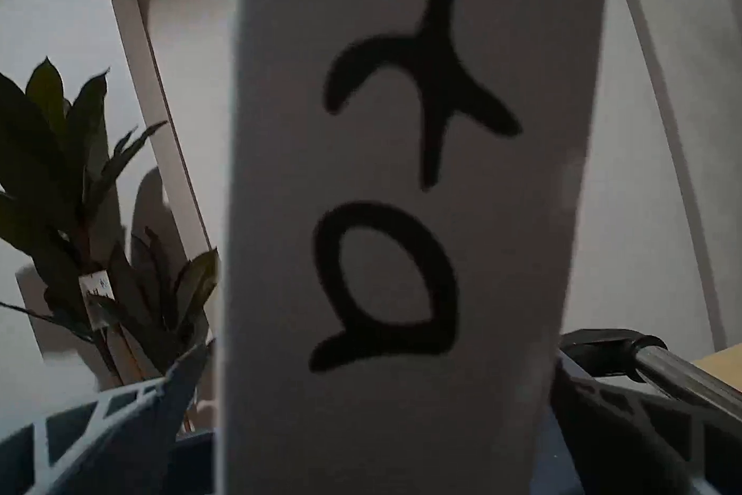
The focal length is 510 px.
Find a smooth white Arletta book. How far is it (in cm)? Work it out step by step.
Location: (408, 153)
Edge pixels: (224, 222), (573, 239)
Apparent size = sqrt((573 - 224)^2 + (239 - 222)^2) = 349 px
Real size ≈ 3.9 cm
Distance = focal length * real size / apparent size = 510 * 3.9 / 349 = 5.7 cm
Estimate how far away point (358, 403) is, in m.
0.059
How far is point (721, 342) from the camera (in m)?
1.517
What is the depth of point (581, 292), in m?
1.328
